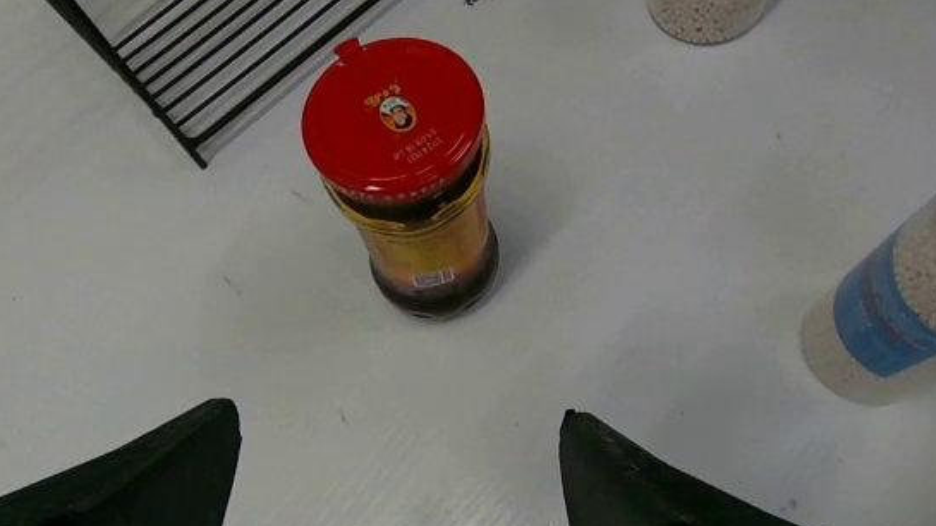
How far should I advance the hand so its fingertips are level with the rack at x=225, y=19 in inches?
14.3 inches
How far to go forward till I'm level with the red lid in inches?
5.1 inches
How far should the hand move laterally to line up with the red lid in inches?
Left: 0.2 inches
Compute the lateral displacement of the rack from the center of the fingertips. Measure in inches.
Left: 5.0 inches
